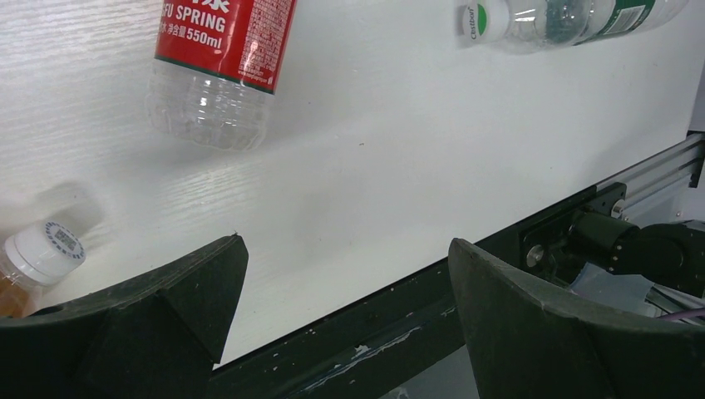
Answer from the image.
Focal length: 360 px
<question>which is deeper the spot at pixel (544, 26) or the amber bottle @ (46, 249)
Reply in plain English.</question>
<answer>The spot at pixel (544, 26), by depth.</answer>
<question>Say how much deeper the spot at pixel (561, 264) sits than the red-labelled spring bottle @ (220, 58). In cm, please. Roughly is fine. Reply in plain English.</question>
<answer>31 centimeters farther.</answer>
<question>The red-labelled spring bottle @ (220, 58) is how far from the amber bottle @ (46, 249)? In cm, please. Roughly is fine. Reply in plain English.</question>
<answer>Around 13 centimeters, point to point.</answer>
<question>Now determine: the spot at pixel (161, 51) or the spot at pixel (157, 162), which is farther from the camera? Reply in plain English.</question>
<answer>That would be the spot at pixel (157, 162).</answer>
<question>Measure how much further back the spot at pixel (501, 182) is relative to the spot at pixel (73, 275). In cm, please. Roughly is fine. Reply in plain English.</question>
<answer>Looks like 16 centimeters.</answer>
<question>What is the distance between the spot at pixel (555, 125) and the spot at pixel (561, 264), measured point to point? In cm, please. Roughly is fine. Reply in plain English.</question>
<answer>Estimated: 20 centimeters.</answer>
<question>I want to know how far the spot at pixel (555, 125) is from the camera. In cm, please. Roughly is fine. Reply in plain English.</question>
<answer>About 39 centimeters.</answer>
